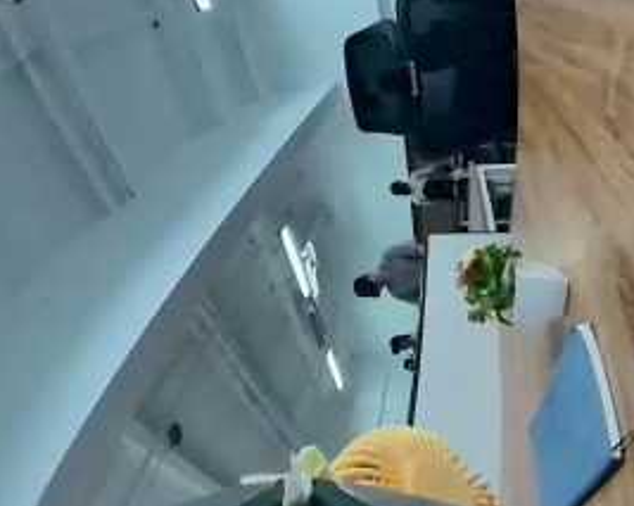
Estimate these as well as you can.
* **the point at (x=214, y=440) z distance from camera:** 13.0 ft
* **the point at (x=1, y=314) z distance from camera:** 6.7 ft
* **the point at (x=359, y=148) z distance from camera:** 16.5 ft
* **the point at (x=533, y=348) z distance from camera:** 1.8 ft
